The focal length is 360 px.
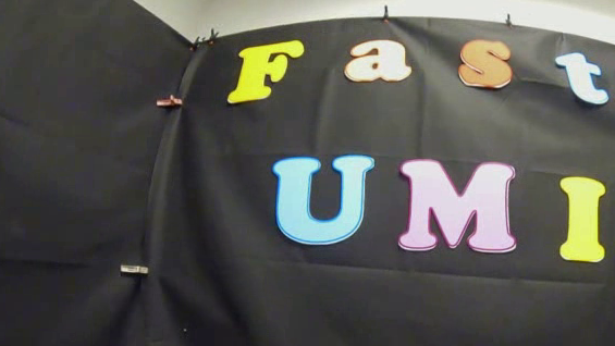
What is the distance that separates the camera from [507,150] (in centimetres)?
102.0

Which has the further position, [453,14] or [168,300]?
[453,14]

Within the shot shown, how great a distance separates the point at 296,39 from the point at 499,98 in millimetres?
884

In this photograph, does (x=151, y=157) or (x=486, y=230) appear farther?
(x=151, y=157)

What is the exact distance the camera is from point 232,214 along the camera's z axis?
1104 millimetres

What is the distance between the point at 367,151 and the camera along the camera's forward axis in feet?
3.67

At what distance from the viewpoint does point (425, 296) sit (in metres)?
0.86

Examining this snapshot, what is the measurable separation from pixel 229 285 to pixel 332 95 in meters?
0.81

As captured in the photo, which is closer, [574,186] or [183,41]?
[574,186]

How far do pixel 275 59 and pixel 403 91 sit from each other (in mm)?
570

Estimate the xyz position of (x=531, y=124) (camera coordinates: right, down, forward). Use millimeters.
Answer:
(735, -237, 1049)

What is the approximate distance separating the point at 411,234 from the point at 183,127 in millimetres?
980

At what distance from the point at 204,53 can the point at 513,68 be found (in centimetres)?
134.8

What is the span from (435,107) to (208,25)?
1.41 metres

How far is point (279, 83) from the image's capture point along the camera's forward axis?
136.3 cm

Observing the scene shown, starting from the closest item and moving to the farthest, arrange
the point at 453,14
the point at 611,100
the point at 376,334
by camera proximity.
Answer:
the point at 376,334, the point at 611,100, the point at 453,14

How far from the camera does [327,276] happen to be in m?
0.95

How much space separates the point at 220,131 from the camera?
130.4 centimetres

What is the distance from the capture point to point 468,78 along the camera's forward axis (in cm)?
119.4

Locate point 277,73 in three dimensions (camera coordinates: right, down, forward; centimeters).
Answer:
(-14.0, -46.6, 140.0)

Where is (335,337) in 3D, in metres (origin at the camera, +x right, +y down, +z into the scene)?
(0.062, 0.510, 0.873)

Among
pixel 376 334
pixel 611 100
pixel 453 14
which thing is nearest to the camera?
pixel 376 334

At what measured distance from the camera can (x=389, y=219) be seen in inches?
38.96
